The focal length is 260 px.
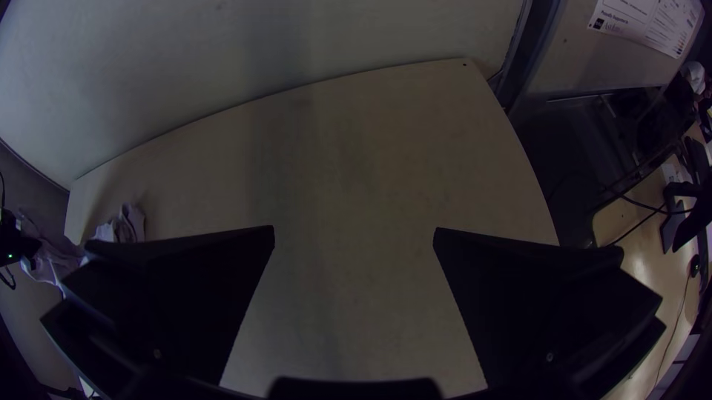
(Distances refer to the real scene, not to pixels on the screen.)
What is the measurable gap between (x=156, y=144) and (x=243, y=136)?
0.237 metres

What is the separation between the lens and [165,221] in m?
0.336

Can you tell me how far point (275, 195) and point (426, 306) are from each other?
239mm

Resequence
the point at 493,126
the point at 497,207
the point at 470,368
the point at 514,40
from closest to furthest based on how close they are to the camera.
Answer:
the point at 470,368
the point at 497,207
the point at 493,126
the point at 514,40

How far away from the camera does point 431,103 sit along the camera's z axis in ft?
1.208

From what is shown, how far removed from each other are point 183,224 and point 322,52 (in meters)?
0.354

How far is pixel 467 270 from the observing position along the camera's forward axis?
0.078 metres

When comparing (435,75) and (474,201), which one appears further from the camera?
(435,75)

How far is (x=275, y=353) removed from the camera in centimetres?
24.3

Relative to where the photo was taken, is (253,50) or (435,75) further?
(435,75)

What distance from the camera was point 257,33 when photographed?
0.322 metres

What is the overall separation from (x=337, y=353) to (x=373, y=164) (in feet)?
0.808

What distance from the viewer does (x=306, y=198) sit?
32.7 cm

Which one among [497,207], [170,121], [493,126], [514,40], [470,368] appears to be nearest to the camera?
[470,368]

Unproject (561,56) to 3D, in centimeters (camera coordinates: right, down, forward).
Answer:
(48.0, -26.2, 40.3)

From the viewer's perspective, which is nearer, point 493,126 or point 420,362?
point 420,362

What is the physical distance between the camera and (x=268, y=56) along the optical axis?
0.363 meters

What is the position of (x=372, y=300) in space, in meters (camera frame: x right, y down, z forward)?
(0.021, 0.151, 0.264)

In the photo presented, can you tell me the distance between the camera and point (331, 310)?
26.3 cm

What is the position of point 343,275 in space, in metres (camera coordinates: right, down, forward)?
(-0.013, 0.125, 0.281)

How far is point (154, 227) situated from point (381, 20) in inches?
19.96

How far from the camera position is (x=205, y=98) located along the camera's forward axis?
1.328ft

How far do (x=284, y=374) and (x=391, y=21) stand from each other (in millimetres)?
515
